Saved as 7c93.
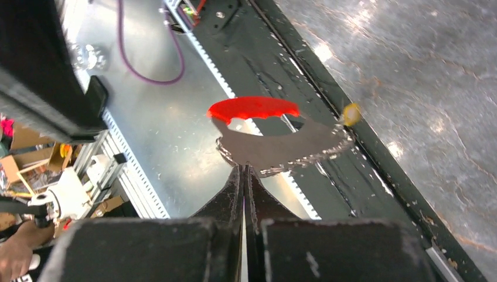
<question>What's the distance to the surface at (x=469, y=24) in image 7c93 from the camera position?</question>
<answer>10 inches</answer>
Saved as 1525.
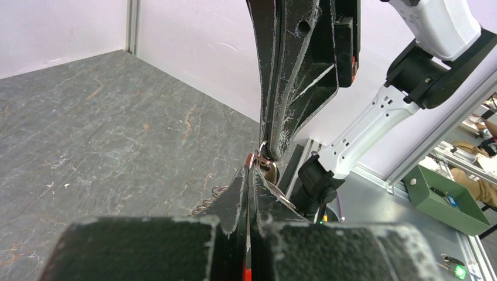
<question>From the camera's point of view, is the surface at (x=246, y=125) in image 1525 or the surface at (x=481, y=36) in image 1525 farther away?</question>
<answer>The surface at (x=246, y=125) in image 1525</answer>
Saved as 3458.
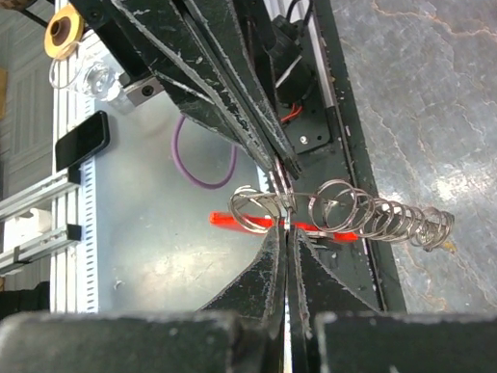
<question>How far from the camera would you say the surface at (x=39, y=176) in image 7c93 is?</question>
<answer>101 inches</answer>
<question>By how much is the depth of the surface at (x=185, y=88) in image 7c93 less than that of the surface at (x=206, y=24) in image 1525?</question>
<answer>12 inches</answer>
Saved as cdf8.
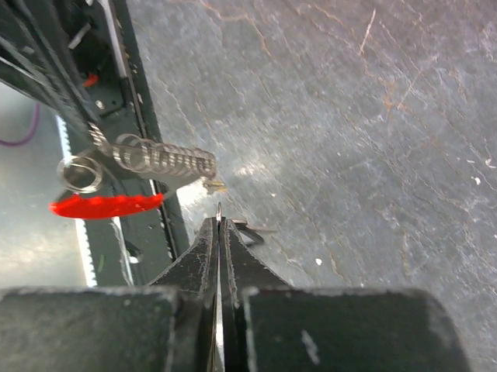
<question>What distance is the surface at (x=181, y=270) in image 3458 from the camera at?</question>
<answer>25 inches</answer>
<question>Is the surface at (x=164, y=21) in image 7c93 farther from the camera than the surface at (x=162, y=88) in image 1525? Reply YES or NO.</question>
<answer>NO</answer>
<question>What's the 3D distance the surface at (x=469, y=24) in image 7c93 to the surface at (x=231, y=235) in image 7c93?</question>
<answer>14 inches</answer>
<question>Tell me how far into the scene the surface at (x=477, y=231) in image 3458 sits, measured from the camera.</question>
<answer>16 inches</answer>
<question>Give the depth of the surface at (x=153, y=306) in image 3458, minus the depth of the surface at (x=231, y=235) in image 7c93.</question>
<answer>24 inches</answer>
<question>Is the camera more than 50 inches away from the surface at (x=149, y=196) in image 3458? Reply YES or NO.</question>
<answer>NO</answer>
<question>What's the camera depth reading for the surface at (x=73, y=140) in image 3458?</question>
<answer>33 inches</answer>
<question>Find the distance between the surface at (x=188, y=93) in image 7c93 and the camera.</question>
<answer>20 inches</answer>
